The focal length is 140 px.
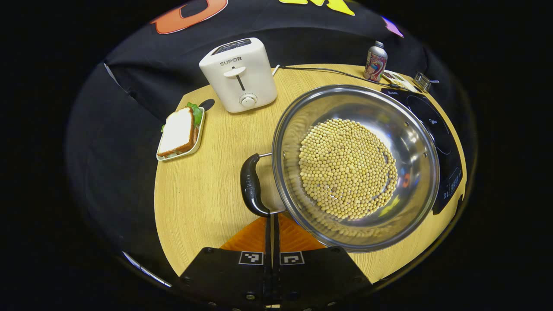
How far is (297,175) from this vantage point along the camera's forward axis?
0.20 m

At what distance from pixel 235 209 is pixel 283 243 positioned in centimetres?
13.4

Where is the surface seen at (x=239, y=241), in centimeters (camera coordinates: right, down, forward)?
(-2.9, 7.4, 8.7)

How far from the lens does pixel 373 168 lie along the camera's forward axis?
18.6cm

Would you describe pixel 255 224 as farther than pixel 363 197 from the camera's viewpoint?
No

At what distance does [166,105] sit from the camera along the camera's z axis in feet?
1.41

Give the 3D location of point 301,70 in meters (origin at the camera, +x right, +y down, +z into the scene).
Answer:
(0.079, -0.305, 0.344)

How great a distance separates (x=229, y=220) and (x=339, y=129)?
0.26 meters

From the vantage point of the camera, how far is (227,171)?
23.0 cm

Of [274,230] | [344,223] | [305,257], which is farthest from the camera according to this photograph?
[344,223]

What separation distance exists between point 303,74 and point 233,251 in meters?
0.45

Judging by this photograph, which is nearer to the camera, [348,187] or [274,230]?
[274,230]

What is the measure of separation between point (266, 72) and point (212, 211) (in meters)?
0.29

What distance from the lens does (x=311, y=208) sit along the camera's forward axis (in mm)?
171

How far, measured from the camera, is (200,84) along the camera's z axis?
40.5 centimetres

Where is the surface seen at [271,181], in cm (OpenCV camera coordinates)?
(-0.7, 4.2, 21.1)

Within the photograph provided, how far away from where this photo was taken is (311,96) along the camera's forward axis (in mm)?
182

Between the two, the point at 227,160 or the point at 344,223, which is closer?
the point at 344,223

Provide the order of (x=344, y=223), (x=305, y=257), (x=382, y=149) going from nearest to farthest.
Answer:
(x=305, y=257), (x=344, y=223), (x=382, y=149)

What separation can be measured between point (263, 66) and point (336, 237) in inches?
11.93

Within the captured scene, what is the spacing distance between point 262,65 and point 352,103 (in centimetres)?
17.3

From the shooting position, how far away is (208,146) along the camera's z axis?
0.26 meters

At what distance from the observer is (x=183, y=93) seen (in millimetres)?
413
